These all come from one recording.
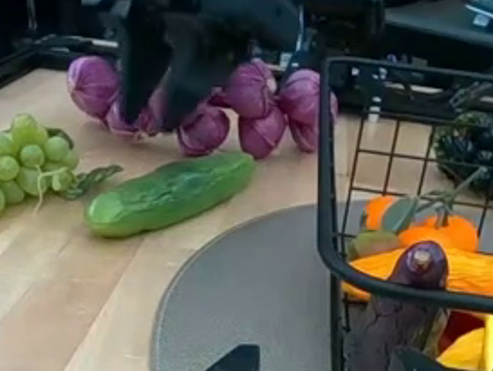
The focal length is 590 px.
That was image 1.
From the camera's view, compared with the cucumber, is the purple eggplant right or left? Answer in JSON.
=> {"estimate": "right"}
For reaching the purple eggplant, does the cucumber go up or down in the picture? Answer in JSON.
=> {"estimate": "down"}
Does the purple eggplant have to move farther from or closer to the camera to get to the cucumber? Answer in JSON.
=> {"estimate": "farther"}
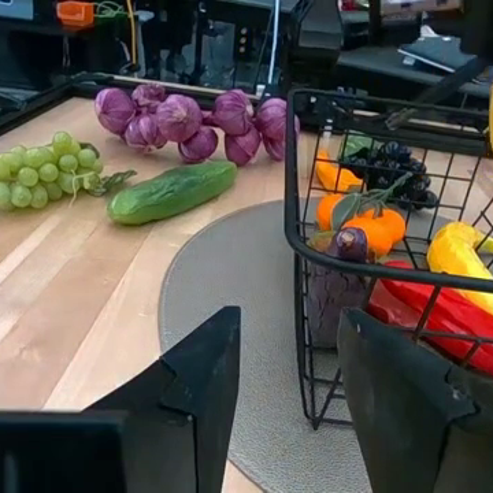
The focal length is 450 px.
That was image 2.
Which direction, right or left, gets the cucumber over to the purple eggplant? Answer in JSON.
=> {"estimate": "right"}
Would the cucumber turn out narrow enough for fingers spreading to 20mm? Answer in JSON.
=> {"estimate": false}
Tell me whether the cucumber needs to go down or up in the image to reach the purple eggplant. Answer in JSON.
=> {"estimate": "down"}
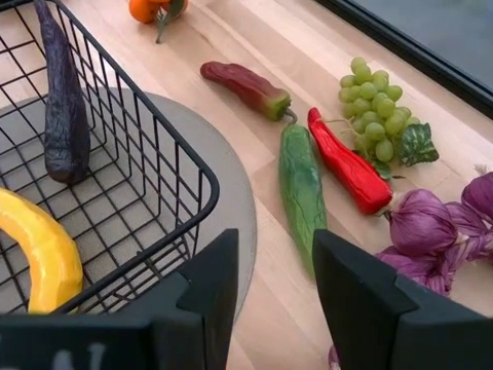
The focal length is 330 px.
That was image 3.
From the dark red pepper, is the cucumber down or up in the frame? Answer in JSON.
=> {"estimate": "down"}
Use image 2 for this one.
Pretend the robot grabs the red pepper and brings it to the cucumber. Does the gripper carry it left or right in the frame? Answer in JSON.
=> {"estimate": "left"}
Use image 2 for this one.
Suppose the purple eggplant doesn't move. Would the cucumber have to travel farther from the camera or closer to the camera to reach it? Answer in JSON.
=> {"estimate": "closer"}
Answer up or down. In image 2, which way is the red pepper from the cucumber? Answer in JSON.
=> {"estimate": "down"}
